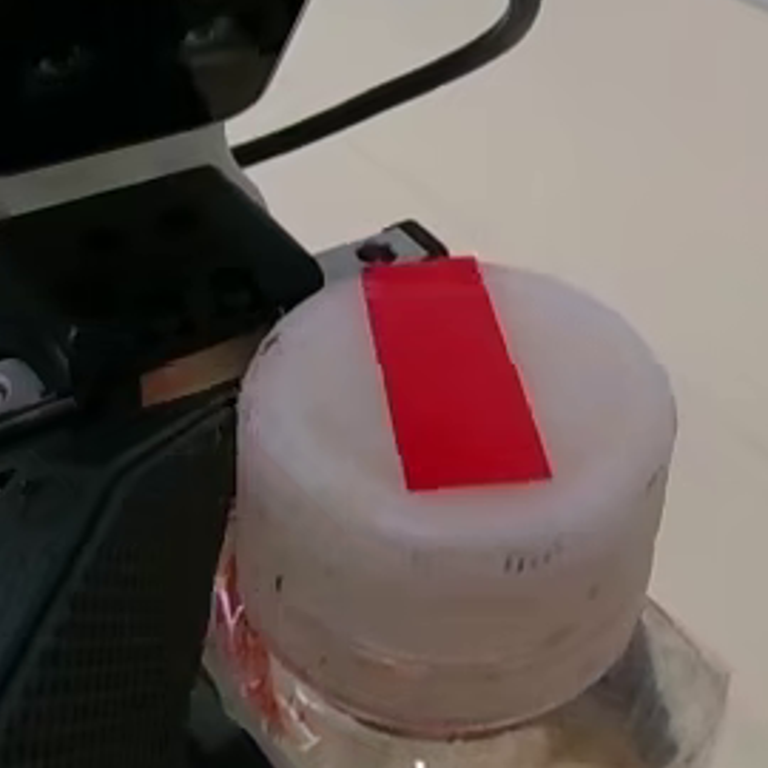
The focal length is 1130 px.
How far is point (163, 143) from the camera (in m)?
0.16
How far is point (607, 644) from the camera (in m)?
0.11
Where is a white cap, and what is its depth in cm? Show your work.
Position in the image: (450, 610)
Edge pixels: (239, 463), (654, 532)
Size in pixels = sqrt((654 - 239)^2 + (532 - 463)^2) = 421 px
Physical size: about 3.9 cm
Distance = focal length * physical size / size in pixels = 1130 * 3.9 / 421 = 10.5 cm
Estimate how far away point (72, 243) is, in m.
0.16
